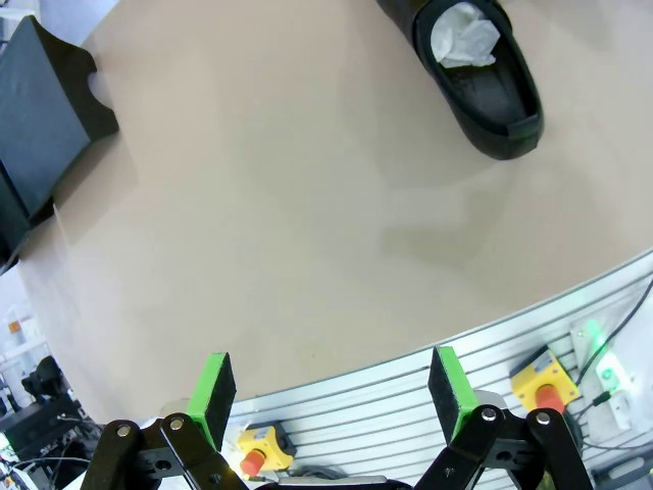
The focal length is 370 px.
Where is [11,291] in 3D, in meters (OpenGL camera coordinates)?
(-2.463, -0.309, -2.133)

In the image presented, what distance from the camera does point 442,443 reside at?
21.17 inches

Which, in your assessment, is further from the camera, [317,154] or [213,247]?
[213,247]

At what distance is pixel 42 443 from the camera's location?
171.7 centimetres

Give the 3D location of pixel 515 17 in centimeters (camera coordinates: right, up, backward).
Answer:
(18.0, 22.2, -26.9)

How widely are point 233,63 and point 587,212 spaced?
1.307 ft

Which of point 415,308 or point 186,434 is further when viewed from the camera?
point 415,308

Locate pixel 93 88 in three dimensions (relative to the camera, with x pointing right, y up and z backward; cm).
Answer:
(-34.6, 24.2, -43.5)

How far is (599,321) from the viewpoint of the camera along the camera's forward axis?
0.41 metres

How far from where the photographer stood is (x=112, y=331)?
0.52 metres

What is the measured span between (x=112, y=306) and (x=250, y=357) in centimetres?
25.3

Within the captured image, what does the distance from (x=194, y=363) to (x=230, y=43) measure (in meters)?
0.41

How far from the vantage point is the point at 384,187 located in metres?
0.35

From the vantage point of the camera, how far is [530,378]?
423 mm

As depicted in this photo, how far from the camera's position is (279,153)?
37.3 cm

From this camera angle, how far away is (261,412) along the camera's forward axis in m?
0.64

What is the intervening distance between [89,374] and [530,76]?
0.79 meters

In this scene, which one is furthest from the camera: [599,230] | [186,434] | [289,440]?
[289,440]

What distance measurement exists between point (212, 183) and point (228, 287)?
124mm

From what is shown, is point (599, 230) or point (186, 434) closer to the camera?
point (186, 434)

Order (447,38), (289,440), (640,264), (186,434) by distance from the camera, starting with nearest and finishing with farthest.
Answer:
(186,434) → (447,38) → (640,264) → (289,440)

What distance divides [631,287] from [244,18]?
0.59 metres

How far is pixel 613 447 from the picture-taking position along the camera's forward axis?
43.0cm
